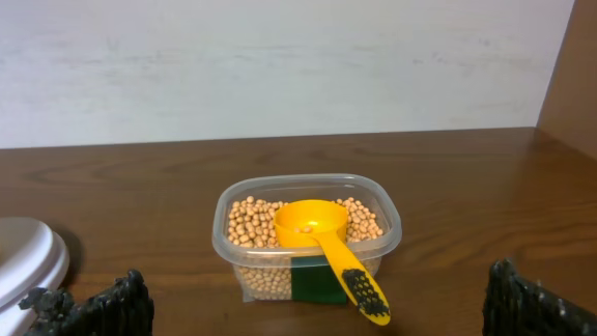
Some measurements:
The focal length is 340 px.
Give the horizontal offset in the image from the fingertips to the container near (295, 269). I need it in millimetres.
left by 12 mm
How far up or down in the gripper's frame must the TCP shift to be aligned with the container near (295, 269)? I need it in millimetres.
down by 102 mm
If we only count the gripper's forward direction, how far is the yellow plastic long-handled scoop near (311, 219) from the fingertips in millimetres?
210 mm
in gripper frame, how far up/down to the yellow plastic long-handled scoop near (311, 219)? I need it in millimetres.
down by 94 mm
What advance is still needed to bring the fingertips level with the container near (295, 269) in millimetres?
145 mm
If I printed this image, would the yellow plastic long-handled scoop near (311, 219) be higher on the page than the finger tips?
yes
